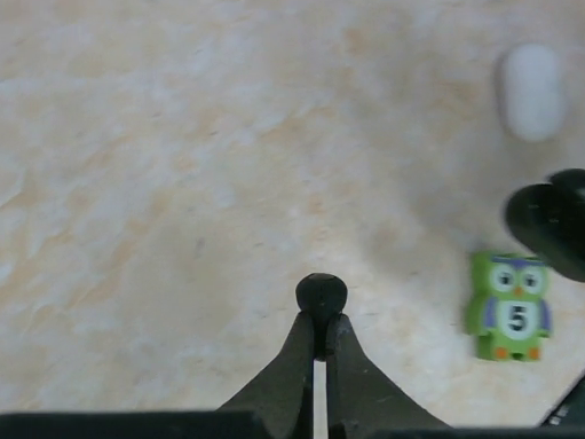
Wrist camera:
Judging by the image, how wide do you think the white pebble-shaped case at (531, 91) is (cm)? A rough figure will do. 4 cm
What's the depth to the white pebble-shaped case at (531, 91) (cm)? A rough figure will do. 33 cm
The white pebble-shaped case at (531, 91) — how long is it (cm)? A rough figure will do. 7 cm
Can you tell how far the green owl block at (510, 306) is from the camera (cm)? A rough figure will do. 31 cm
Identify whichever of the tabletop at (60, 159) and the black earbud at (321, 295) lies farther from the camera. The tabletop
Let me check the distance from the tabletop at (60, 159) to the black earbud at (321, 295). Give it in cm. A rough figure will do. 19 cm
